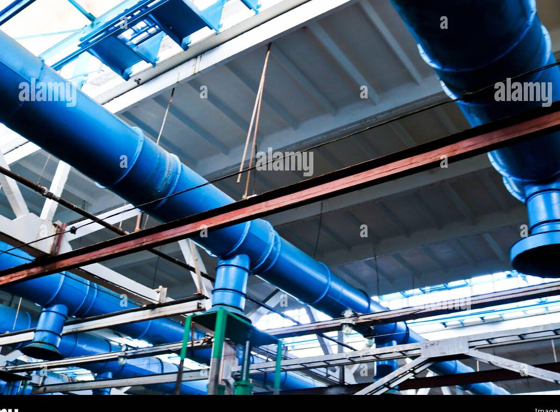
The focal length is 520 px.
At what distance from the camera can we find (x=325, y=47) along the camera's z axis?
6241 millimetres

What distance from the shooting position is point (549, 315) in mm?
11765

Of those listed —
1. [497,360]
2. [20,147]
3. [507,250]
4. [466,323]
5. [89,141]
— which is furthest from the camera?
[466,323]

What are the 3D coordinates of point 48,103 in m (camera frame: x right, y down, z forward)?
(-1.78, -0.79, 3.97)

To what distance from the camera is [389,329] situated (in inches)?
331

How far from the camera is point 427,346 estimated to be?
6.66 meters

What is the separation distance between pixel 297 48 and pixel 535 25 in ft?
10.8

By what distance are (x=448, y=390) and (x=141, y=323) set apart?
229 inches

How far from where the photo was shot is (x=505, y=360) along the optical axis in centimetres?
610

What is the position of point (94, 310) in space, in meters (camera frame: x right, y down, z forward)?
(-3.05, 1.72, 8.63)

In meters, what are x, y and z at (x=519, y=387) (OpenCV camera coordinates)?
(6.85, 5.18, 14.96)

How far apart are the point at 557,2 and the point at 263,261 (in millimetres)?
4388

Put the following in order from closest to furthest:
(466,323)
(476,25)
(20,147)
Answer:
(476,25) < (20,147) < (466,323)

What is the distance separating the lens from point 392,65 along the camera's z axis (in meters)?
6.43

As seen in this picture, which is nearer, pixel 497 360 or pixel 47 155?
pixel 497 360

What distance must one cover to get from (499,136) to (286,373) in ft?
26.3

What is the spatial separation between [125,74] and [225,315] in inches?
128

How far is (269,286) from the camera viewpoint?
11.6 meters

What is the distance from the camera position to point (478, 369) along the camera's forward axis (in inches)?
481

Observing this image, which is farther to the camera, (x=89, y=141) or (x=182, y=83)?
(x=182, y=83)

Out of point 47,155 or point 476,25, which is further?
point 47,155

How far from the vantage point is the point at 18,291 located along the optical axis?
305 inches

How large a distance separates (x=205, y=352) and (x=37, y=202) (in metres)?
4.35
